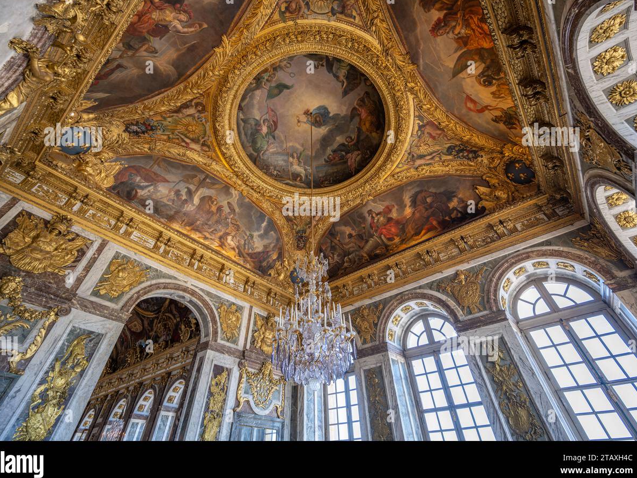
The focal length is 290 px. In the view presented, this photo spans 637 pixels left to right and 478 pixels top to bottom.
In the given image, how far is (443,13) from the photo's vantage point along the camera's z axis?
601cm

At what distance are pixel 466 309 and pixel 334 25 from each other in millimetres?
7929

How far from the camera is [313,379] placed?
564 centimetres

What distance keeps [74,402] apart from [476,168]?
1063 centimetres

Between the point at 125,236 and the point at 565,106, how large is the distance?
9.53 m

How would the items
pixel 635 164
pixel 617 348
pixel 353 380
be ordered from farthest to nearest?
pixel 353 380, pixel 617 348, pixel 635 164

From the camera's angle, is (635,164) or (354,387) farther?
(354,387)

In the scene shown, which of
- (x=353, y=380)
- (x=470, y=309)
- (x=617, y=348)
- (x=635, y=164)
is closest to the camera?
(x=635, y=164)

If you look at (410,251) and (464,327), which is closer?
(464,327)

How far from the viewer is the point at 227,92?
7.41 m

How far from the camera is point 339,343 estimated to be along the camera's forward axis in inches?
229

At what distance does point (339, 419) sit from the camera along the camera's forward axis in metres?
8.63

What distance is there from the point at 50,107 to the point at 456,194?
980 cm

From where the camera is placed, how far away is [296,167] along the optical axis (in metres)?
9.66

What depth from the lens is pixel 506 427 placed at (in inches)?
242

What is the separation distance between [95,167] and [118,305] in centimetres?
332

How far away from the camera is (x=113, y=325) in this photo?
6.31 metres

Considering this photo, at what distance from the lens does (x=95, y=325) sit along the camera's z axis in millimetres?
6034

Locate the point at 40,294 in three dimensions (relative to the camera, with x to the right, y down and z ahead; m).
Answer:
(-5.38, 1.07, 5.48)

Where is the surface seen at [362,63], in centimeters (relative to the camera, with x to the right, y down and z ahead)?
(113, -456, 743)

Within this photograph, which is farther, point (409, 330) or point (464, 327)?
point (409, 330)

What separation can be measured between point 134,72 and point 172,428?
27.6 ft

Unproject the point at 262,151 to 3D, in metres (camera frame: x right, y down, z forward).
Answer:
(-1.78, -2.77, 9.06)
